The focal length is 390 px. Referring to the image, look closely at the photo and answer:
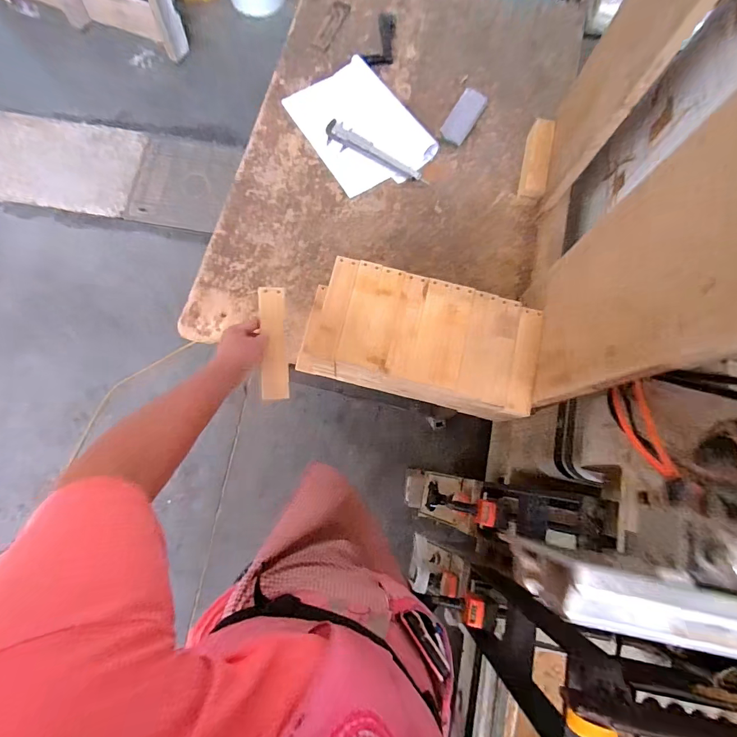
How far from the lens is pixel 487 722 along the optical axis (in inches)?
38.13

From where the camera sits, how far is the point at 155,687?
0.161m

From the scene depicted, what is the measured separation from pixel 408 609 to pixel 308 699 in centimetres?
29.4

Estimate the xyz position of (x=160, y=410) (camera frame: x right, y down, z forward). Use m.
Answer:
(-0.212, 0.043, 0.400)

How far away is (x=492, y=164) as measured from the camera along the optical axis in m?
0.904

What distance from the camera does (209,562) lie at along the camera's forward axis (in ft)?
4.132

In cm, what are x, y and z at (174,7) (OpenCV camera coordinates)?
(-81.7, -152.2, 167.6)

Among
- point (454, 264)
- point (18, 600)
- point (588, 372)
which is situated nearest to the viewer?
point (18, 600)

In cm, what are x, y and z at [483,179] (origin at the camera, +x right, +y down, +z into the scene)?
(26.1, -42.8, 89.5)

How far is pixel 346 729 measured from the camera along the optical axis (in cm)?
21.1

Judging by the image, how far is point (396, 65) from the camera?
0.951 m

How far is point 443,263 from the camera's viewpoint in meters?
0.833

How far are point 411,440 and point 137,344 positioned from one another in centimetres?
125.1

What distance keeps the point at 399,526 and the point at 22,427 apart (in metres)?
1.483

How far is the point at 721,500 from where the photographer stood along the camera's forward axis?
0.233m

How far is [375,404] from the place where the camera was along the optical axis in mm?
1349

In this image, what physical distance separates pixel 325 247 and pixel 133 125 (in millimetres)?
1717

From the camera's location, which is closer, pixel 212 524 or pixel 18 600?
pixel 18 600

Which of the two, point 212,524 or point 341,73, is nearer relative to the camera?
point 341,73

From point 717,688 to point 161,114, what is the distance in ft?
8.839

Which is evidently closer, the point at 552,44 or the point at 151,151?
the point at 552,44

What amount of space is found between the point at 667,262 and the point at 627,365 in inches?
4.27

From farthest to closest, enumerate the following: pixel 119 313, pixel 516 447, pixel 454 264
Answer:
pixel 119 313 → pixel 516 447 → pixel 454 264
